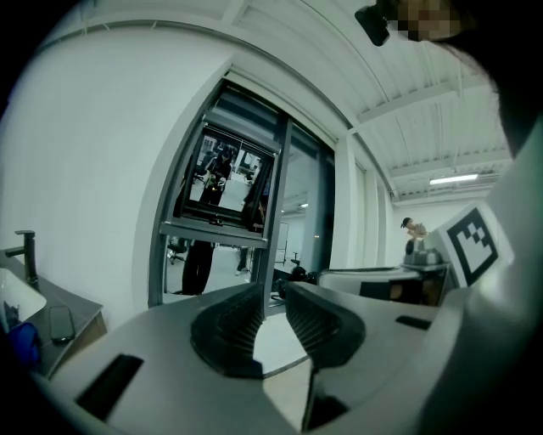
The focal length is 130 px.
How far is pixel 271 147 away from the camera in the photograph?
1.054 meters

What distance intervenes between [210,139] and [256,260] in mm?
1078

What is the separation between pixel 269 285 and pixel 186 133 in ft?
4.166

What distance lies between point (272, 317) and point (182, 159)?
55.84 inches

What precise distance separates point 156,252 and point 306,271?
1.527m

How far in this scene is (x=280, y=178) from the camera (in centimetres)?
106.6

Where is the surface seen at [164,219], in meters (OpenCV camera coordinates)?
(-0.654, 0.012, 0.636)

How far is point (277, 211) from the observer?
1.027 meters

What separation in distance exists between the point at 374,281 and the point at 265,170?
1.132m

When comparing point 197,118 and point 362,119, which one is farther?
point 362,119

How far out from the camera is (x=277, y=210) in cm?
102.7

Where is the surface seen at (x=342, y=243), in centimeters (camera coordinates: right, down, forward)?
(78.6, 29.3, 133.3)

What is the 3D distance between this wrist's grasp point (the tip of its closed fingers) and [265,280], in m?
0.950

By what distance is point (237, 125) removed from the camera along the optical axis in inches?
35.21

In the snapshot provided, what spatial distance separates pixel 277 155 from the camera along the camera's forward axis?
1106 mm

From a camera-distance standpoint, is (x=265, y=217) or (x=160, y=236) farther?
(x=265, y=217)

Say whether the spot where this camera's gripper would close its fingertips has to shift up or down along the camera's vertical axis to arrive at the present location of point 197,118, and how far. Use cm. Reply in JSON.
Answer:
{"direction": "up", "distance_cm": 77.1}

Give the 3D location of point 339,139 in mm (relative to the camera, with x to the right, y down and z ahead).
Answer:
(978, -1140, 1579)

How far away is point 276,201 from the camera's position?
3.405 feet

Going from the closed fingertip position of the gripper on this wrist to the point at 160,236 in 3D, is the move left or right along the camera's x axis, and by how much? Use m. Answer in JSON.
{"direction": "left", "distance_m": 0.705}

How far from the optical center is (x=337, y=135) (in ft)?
5.164

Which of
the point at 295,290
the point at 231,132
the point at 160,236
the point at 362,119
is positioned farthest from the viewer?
the point at 362,119

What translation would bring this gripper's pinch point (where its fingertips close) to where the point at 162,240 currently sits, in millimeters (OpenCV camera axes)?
(-714, 95, 554)

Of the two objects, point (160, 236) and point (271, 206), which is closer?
point (160, 236)

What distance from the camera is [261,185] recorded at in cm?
110.3

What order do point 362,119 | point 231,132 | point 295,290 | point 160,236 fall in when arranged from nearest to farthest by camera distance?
point 295,290 < point 160,236 < point 231,132 < point 362,119

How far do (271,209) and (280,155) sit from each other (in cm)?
51.6
